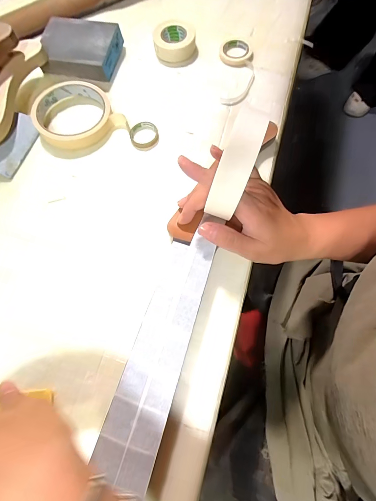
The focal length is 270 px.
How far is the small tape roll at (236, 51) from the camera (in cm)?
36.4
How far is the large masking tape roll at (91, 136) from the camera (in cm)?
33.1
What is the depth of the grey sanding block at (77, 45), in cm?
35.9
